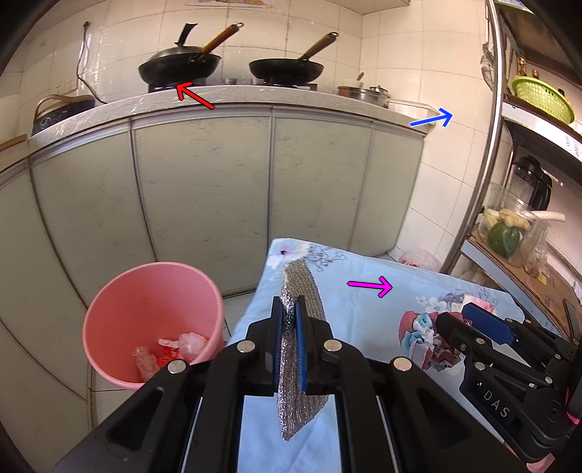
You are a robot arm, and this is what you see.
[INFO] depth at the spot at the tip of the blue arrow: 67.7 cm
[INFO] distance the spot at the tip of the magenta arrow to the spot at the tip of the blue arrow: 92.2 cm
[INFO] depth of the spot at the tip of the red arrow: 58.7 cm
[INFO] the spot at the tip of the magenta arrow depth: 34.4 cm
